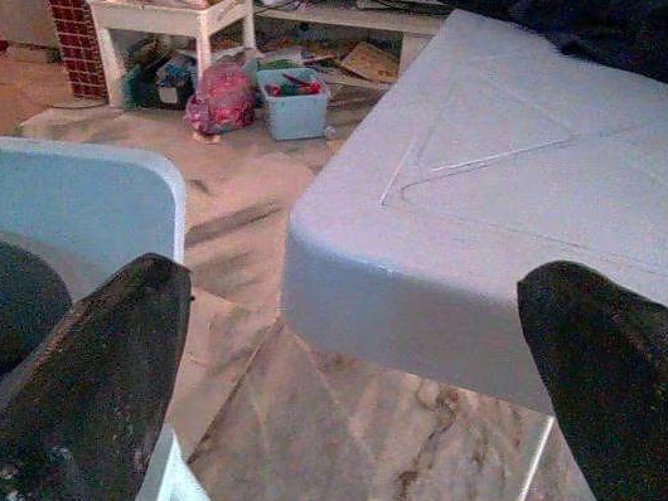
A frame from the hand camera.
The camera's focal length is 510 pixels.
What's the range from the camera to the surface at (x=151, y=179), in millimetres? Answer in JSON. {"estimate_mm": 426}
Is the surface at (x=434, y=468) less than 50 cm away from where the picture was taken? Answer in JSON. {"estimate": false}
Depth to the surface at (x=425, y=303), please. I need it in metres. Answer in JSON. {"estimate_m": 0.158}
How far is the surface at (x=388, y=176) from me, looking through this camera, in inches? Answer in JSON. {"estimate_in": 8.0}
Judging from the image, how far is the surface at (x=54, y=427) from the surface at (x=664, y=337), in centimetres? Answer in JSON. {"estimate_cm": 8.0}
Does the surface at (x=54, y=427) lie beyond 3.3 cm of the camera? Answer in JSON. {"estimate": true}
